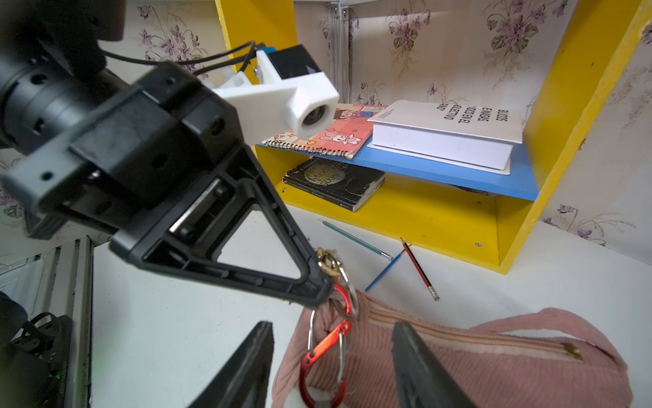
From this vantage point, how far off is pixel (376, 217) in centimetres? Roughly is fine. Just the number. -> 47
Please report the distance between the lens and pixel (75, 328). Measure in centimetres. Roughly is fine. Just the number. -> 33
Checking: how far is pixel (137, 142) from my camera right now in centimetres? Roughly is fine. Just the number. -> 8
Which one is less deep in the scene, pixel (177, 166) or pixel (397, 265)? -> pixel (177, 166)
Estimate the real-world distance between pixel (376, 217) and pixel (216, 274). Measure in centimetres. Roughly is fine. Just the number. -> 40
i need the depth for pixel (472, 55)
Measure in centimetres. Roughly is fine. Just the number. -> 48
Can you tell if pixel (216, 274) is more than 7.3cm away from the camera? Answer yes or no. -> yes
